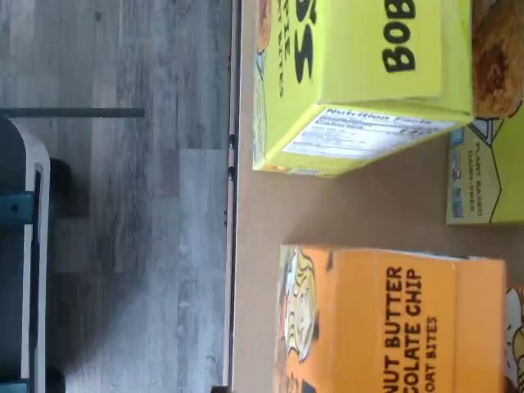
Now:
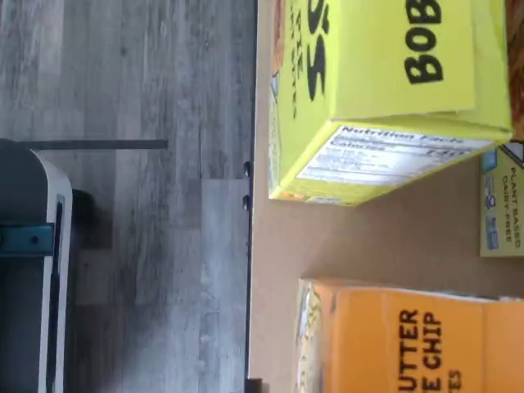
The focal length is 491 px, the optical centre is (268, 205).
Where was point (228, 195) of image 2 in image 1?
[206, 165]
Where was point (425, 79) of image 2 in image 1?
[399, 68]
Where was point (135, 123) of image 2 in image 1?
[111, 91]
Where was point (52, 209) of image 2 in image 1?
[31, 177]
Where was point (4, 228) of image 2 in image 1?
out of view
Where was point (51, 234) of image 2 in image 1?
[31, 202]
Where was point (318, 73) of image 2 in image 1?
[306, 58]
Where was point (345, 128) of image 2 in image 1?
[329, 110]
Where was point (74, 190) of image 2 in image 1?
[51, 158]
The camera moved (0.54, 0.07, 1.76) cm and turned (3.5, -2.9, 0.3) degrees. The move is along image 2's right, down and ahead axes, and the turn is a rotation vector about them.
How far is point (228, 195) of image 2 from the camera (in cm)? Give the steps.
In image 1: (206, 165)
Lens distortion: small
Without the rotation = (206, 165) rotated by (-3.5, 2.9, -0.3) degrees = (231, 195)
Parallax in x = 231 - 228 = 3 px, too small to triangulate
Estimated depth: about 100.1 cm
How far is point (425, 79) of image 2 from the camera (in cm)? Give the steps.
In image 1: (399, 68)
Lens distortion: small
Without the rotation = (399, 68) rotated by (-3.5, 2.9, -0.3) degrees = (423, 97)
Parallax in y = 97 - 79 = 18 px
Pixels from centre = 97 - 205 = -108 px
Depth = (focal length * move down - pixels from centre * move ahead) / parallax = (491 * 0.07 - (-108) * 1.76) / 18 = (34.37 - (-190.08)) / 18 = 224.45 / 18 = 12.5 cm
